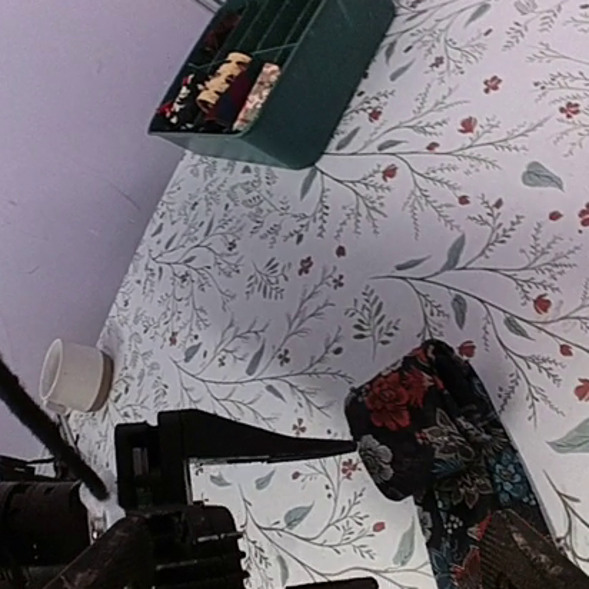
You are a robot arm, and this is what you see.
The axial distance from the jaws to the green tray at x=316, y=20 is 393 mm.
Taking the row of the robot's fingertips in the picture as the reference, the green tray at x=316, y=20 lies above it.
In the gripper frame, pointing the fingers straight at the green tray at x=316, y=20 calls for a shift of 6 mm right and 138 mm up.
